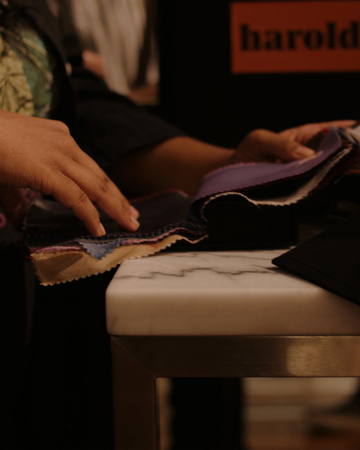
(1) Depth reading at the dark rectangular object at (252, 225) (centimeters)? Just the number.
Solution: 65.9
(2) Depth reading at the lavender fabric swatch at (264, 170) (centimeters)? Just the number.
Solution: 73.3
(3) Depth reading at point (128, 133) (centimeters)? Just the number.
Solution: 94.8
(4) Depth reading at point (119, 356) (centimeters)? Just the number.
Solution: 55.0
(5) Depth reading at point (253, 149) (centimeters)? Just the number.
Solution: 87.2
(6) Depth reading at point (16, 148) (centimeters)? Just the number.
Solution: 62.8
